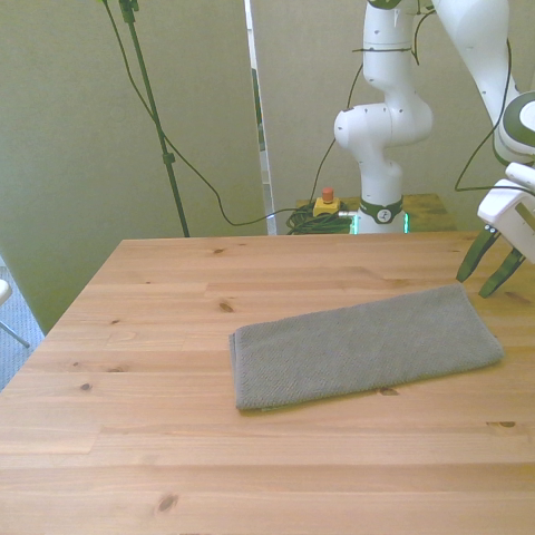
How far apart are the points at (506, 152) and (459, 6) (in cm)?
25.2
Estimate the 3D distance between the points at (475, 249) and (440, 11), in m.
0.415
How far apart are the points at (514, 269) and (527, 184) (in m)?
0.169
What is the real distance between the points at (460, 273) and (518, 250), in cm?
13.5
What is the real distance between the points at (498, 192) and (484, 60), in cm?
28.5
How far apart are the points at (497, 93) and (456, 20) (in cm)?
15.5
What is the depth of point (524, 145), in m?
0.703
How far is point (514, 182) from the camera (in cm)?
67.0
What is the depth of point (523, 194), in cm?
65.8
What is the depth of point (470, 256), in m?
0.719
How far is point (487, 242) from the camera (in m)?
0.700
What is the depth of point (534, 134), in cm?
68.0
